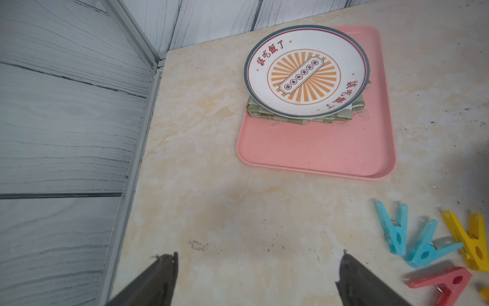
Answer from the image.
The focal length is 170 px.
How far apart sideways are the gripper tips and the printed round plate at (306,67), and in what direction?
right by 99 mm
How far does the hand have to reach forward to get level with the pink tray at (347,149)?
about 162 mm
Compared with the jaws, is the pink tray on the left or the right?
right
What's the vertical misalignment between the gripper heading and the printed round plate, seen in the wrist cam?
up by 89 mm
